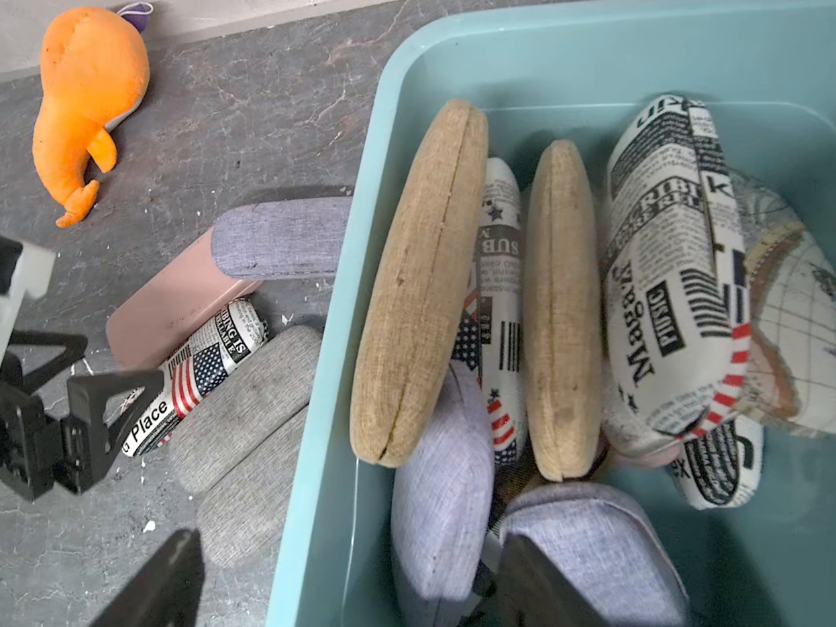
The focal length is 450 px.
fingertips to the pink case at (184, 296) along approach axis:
31 cm
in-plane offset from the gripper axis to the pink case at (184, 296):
16 cm to the left and 10 cm down
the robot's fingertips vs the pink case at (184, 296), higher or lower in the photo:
lower
